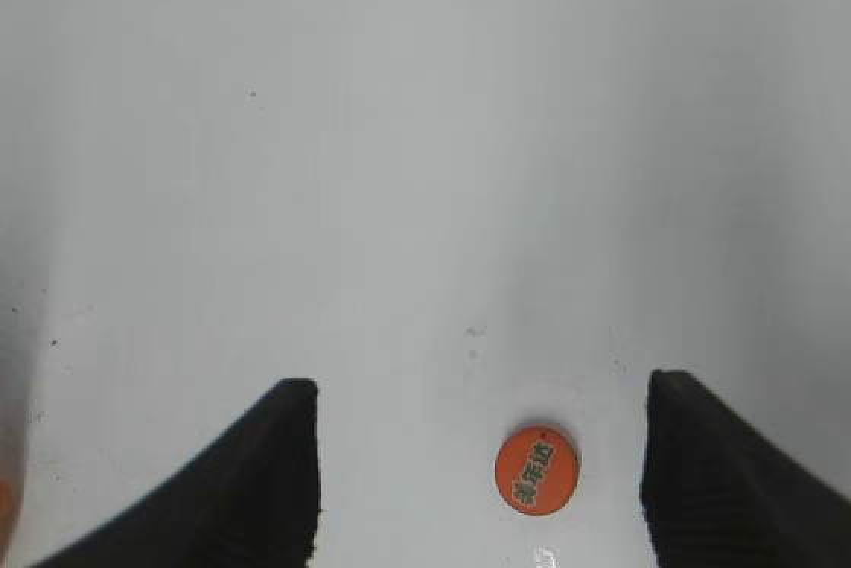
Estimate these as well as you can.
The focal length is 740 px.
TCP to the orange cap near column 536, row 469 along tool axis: 11 cm.
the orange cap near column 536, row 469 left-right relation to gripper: Right.
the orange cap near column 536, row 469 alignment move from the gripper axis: Right: 2 cm and down: 10 cm.
